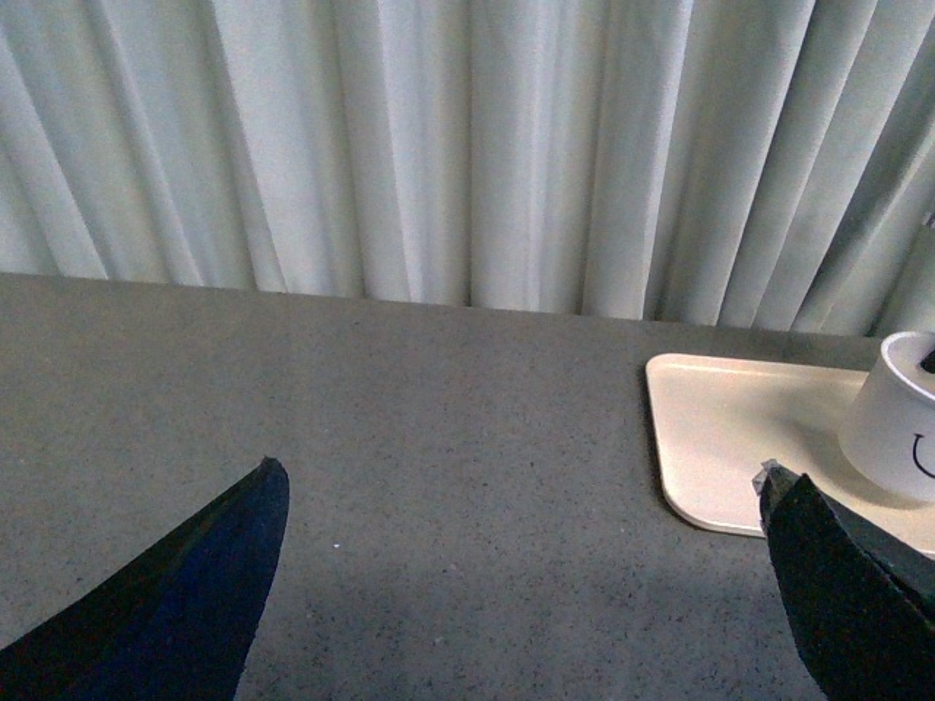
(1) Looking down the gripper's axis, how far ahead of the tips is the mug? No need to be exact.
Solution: 24 cm
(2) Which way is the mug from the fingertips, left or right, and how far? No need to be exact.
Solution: right 28 cm
